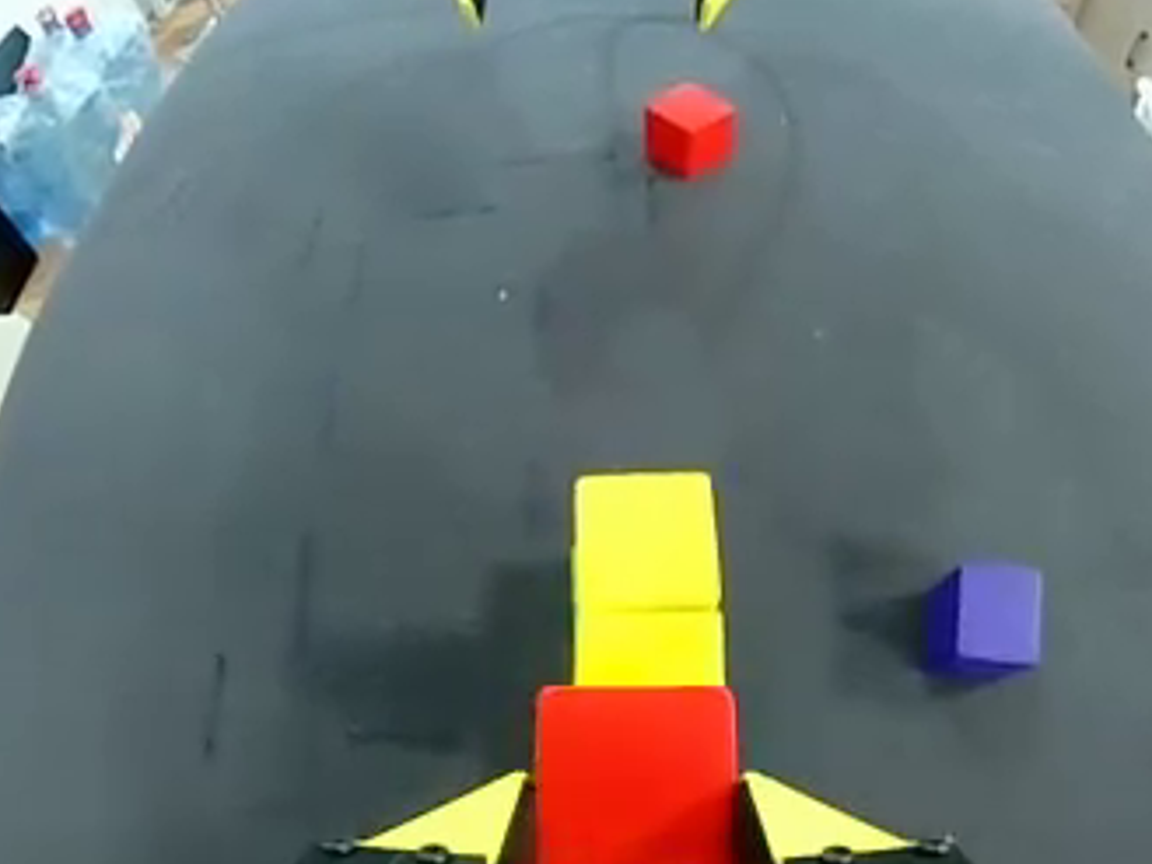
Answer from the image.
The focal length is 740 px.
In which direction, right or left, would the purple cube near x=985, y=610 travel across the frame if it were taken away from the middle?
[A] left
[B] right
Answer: B
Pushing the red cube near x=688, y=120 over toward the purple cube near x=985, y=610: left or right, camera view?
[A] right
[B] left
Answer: A
